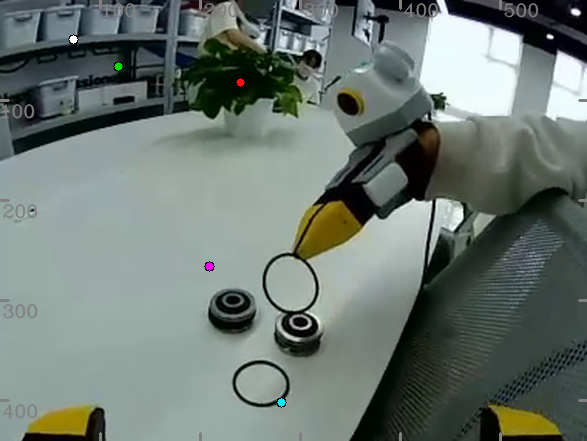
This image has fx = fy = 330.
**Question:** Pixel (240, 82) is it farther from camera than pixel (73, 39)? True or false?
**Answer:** False

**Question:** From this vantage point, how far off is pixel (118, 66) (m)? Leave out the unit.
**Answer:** 2.469

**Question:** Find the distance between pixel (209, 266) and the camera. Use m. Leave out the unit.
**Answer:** 0.362

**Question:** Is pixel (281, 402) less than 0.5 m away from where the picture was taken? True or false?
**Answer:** True

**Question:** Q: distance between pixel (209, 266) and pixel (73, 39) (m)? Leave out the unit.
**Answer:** 2.186

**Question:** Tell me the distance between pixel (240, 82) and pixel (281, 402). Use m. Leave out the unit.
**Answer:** 0.831

